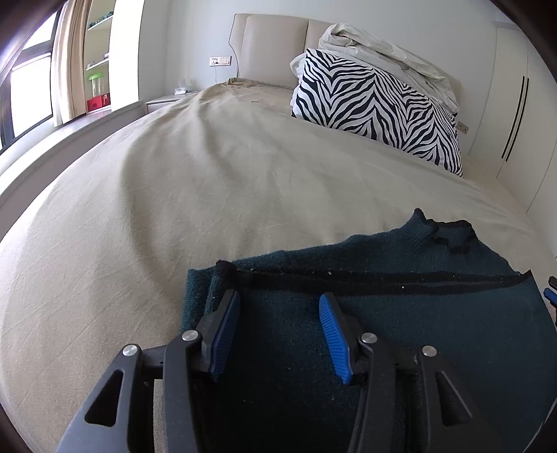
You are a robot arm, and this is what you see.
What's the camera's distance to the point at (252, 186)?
Approx. 215 mm.
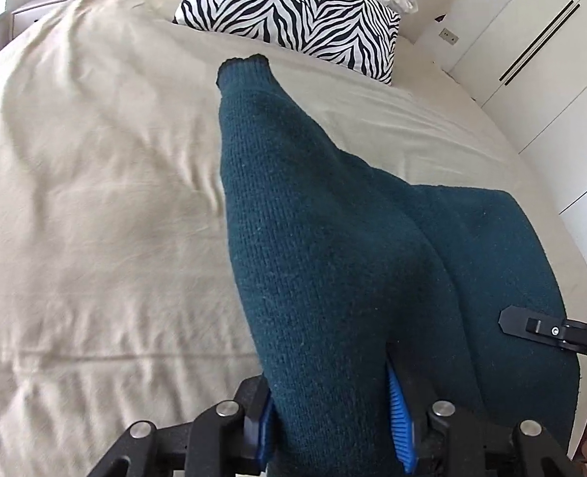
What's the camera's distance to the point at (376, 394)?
Approx. 89 mm.
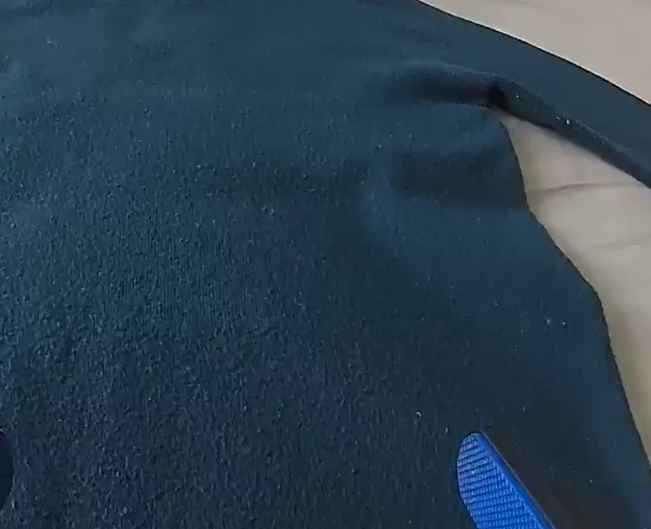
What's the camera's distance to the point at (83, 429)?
Approx. 196 mm.
